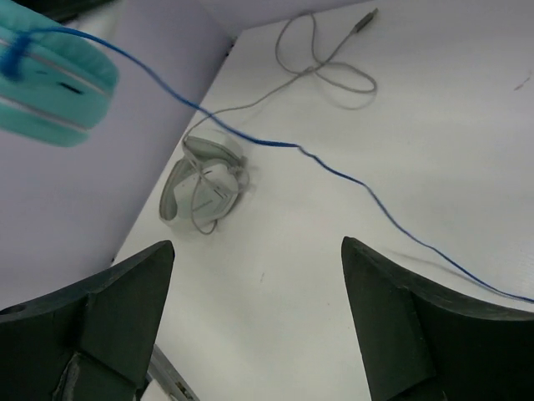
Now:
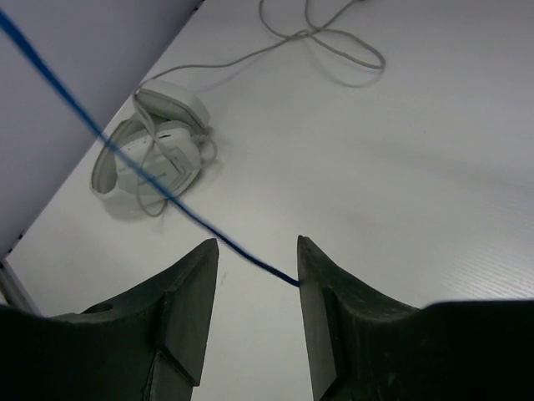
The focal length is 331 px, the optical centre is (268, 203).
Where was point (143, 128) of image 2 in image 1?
[192, 167]
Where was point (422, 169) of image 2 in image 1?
[407, 173]
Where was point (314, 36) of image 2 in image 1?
[319, 70]
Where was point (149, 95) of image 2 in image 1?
[193, 141]
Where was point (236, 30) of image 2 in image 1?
[258, 71]
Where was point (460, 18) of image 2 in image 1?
[436, 39]
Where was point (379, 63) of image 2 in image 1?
[372, 87]
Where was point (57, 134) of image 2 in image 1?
[130, 177]
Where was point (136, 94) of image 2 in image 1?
[184, 141]
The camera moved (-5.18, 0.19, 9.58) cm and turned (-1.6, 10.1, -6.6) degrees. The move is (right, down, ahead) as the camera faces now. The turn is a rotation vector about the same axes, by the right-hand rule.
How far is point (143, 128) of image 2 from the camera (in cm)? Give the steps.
In image 1: (192, 167)
Lens distortion: small
Without the rotation = (192, 167) rotated by (1.6, -10.1, 6.6) degrees = (133, 143)
Disparity in y = 143 - 128 = 15 px
Pixels from centre = 143 - 203 = -60 px
Depth = (focal length · move down - pixels from centre · move ahead) / disparity = (331 · 0.19 - (-60) · 9.58) / 15 = (62.89 - (-574.8)) / 15 = 637.69 / 15 = 42.5 cm
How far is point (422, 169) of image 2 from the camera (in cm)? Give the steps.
In image 1: (407, 173)
Lens distortion: small
Without the rotation = (407, 173) rotated by (1.6, -10.1, 6.6) degrees = (346, 178)
Disparity in x = 346 - 422 = -76 px
Pixels from centre = 346 - 268 = 78 px
Depth = (focal length · move right - pixels from centre · move ahead) / disparity = (331 · (-5.18) - 78 · 9.58) / (-76) = (-1714.58 - 747.24) / (-76) = -2461.82 / (-76) = 32.4 cm
